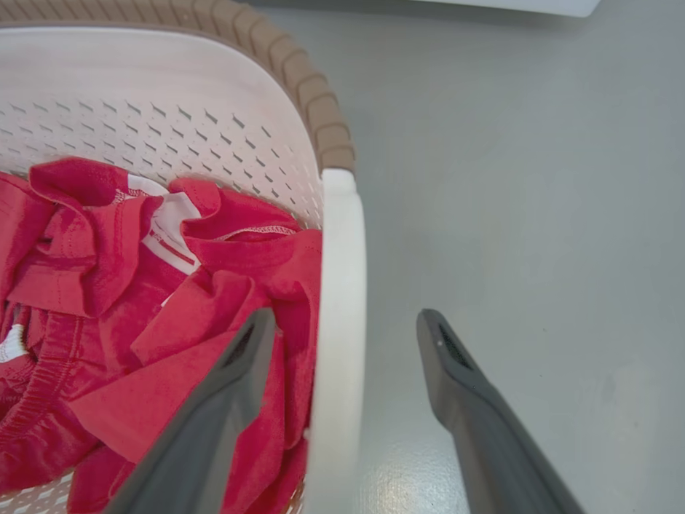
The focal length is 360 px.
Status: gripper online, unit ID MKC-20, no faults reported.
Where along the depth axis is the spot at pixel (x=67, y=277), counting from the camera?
0.183 m.

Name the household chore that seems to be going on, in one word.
Laundry

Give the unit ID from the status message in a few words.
The unit ID is MKC-20.

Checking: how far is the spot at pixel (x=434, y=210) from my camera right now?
0.212 m.

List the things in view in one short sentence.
A white basket with a brown woven-look rim holds red clothes on a grey surface, with a white object at the top edge and two gripper fingers in front.

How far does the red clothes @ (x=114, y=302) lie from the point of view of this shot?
0.192 m.

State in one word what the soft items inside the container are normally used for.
Wearing

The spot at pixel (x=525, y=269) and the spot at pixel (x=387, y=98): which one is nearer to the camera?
The spot at pixel (x=525, y=269).

